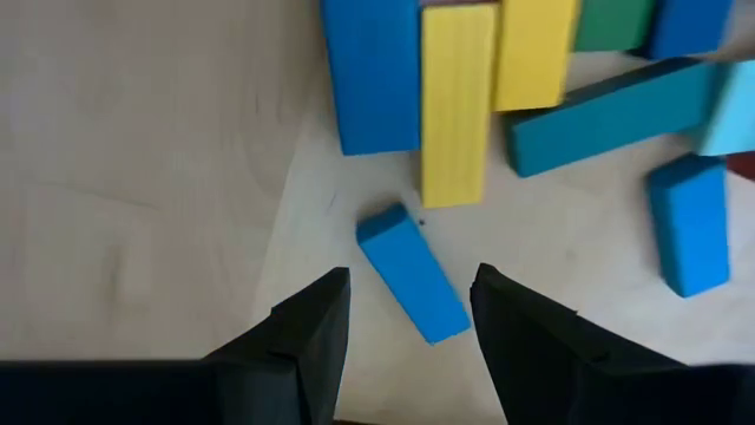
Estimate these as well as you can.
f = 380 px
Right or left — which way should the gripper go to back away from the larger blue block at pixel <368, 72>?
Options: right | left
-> right
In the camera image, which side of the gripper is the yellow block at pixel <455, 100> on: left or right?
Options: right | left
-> right
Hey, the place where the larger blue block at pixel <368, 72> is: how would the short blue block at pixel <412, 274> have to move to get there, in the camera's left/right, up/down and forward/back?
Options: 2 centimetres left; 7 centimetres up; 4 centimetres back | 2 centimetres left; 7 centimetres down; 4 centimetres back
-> 2 centimetres left; 7 centimetres up; 4 centimetres back
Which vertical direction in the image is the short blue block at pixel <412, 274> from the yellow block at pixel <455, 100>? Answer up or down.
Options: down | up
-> down
